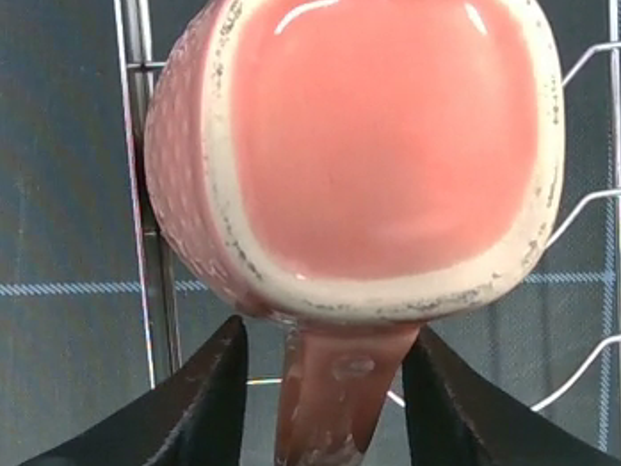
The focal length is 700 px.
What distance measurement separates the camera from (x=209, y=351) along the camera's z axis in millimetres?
126

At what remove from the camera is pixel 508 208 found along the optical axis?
8.2 cm

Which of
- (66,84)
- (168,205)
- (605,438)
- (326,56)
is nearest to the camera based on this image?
(326,56)

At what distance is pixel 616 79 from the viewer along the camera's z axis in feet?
0.74

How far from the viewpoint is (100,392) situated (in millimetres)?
214

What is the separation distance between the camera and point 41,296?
0.691ft

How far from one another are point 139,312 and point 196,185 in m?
0.14

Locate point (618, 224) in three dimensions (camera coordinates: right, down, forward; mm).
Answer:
(103, -3, 228)

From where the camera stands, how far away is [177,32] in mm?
210

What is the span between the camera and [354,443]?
0.12m

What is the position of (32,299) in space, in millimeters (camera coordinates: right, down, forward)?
(-82, 20, 210)

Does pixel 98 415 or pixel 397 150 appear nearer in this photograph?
pixel 397 150

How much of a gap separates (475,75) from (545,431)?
0.04 metres

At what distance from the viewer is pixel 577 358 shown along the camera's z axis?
22.9 centimetres

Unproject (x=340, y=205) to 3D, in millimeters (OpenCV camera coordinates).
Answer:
(4, -3, 80)

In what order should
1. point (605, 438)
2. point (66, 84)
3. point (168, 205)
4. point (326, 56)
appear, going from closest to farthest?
point (326, 56), point (168, 205), point (66, 84), point (605, 438)

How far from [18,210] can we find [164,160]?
5.14 inches

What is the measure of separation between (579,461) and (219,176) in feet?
0.17

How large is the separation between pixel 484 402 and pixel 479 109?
0.138 feet

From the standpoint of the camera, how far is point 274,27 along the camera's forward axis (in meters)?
0.08

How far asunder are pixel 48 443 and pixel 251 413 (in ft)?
0.20

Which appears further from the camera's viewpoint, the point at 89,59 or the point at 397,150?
the point at 89,59

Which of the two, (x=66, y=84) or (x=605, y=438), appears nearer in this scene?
(x=66, y=84)
